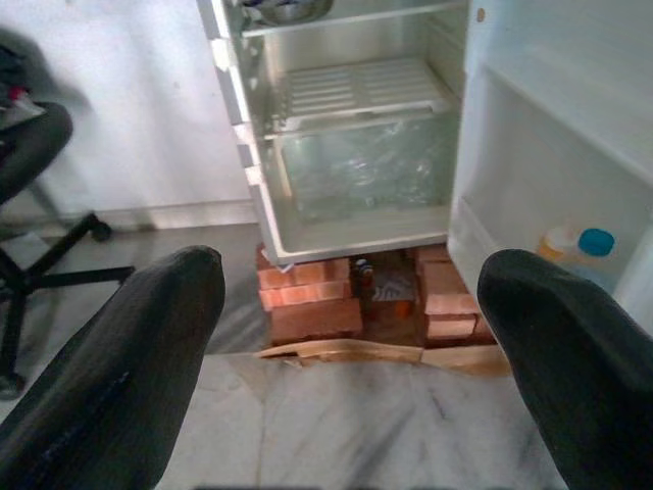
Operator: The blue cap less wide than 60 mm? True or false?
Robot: true
